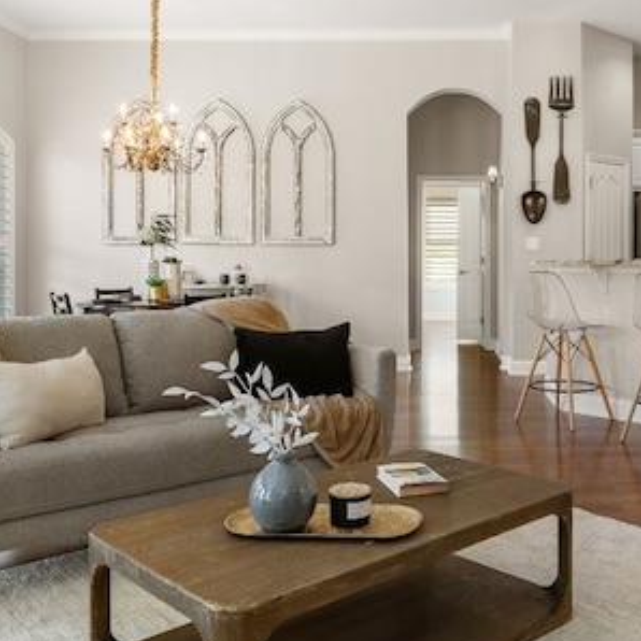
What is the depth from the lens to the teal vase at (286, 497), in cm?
176.5
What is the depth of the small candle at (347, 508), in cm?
180.5
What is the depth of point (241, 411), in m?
1.74
